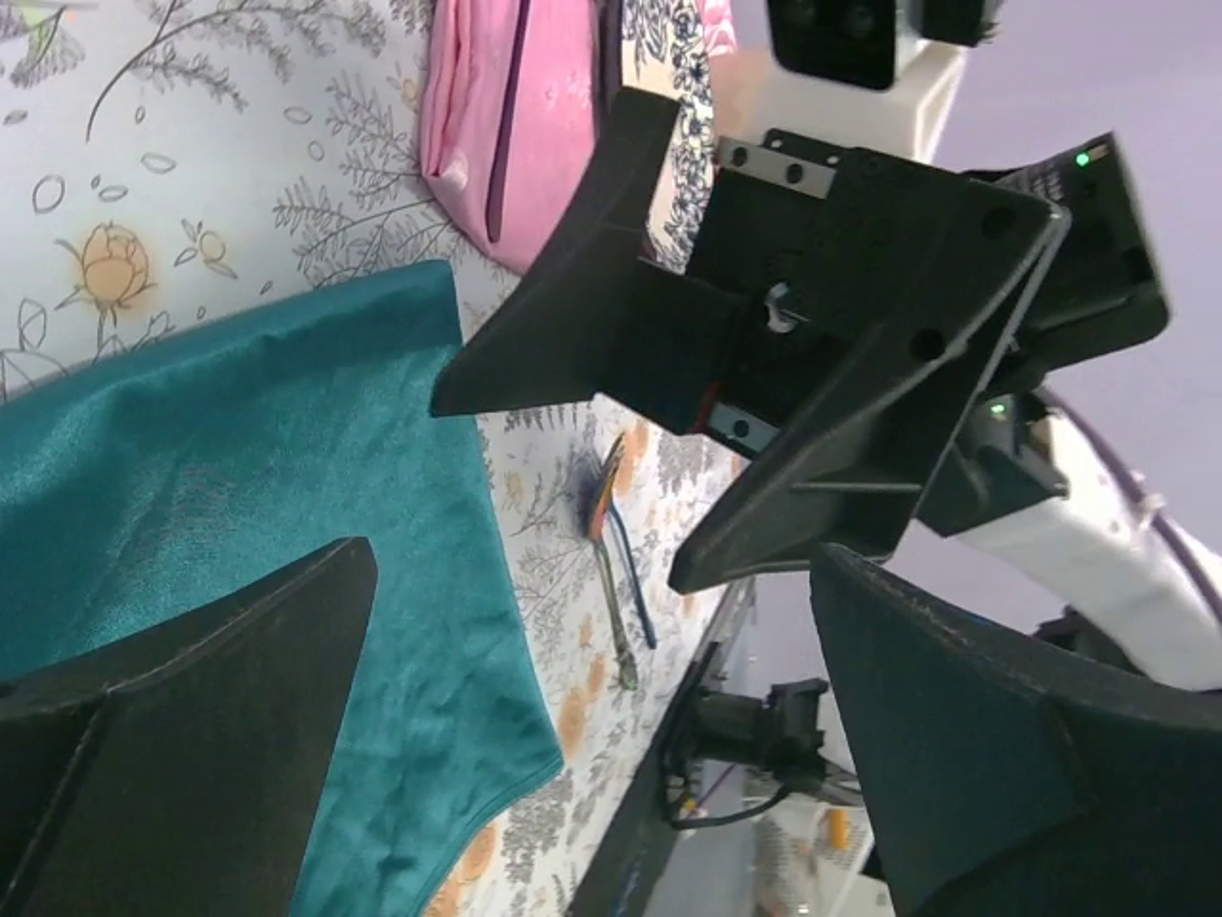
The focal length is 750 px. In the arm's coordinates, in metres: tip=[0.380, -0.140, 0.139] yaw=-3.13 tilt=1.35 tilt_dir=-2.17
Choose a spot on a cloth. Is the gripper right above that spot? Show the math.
Cloth: at (176, 469)
Spot straight below the gripper: (179, 540)
Error right in the image ≈ -0.004 m
Error up in the image ≈ 0.018 m
Image right, in the arm's axes = (cos(yaw), sin(yaw)) = (cos(-3.13), sin(-3.13)) = (-1.000, -0.012)
Image up, in the arm's axes = (-sin(yaw), cos(yaw)) = (0.012, -1.000)
Move = error right · image right + error up · image up = -0.004 · (-1.000, -0.012) + 0.018 · (0.012, -1.000) = (0.004, -0.018) m
Target = tip + move = (0.380, -0.140) + (0.004, -0.018) = (0.384, -0.158) m
Distance to move = √(0.004² + (-0.018)²) = 0.018 m
Lined up (within 0.02 m)? 0.018 < 0.02, so yes
